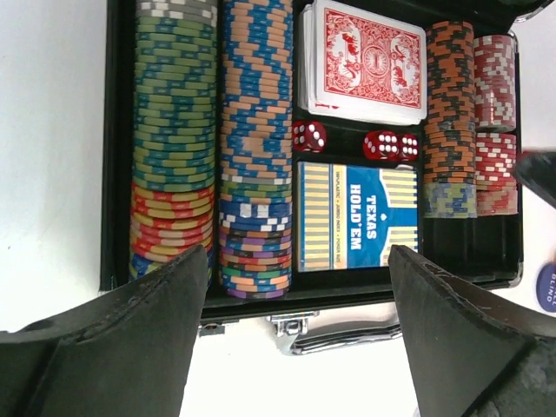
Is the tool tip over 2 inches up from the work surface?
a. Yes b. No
a
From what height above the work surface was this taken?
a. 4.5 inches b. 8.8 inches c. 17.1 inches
b
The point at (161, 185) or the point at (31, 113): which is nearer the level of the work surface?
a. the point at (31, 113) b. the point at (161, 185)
a
